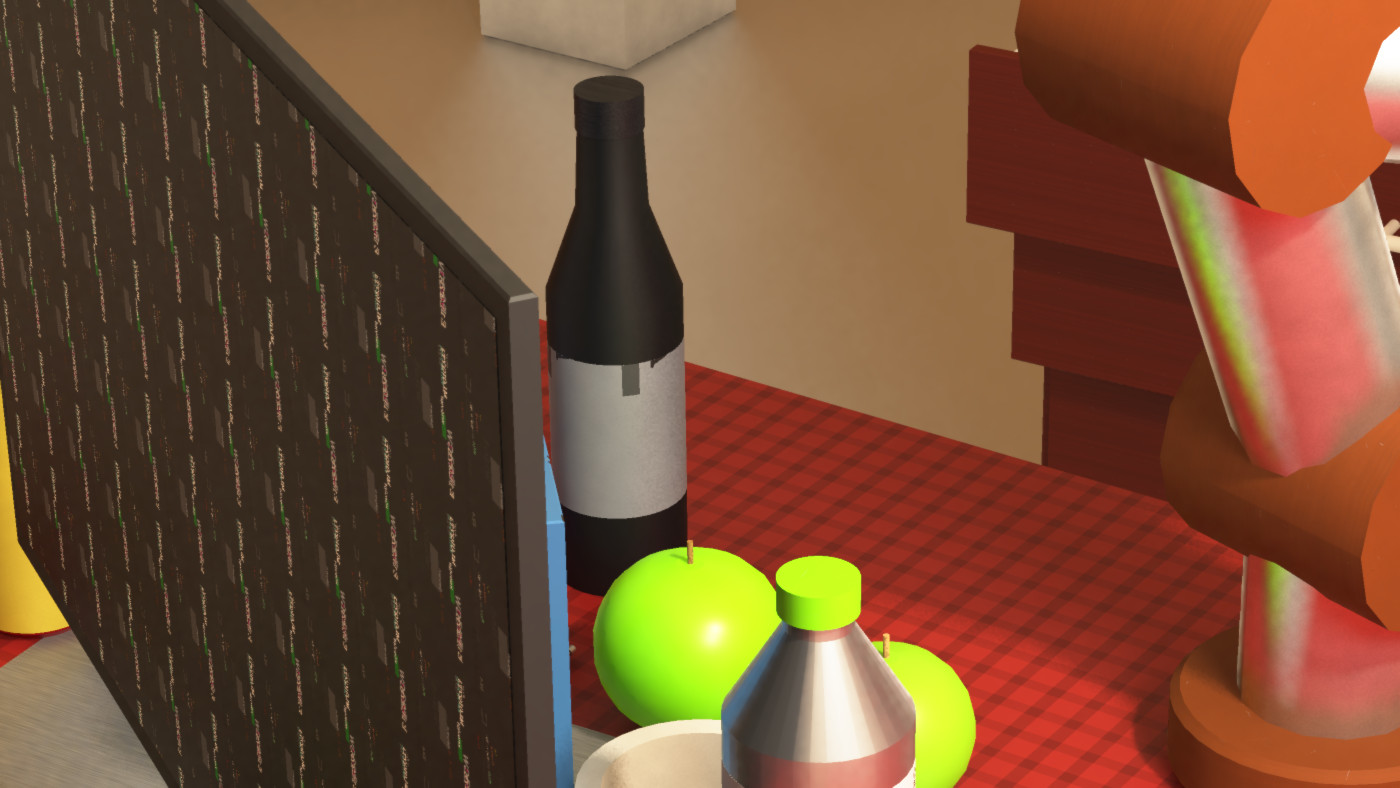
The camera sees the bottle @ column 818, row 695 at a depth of 1.3 m.
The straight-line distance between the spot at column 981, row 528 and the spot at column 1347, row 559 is 0.3 m.
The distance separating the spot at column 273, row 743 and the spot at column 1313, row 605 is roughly 0.4 m.
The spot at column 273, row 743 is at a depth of 1.3 m.
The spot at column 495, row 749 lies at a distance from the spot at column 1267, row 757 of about 0.5 m.
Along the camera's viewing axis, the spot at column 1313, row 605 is 1.5 m out.
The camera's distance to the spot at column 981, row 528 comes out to 1.8 m.
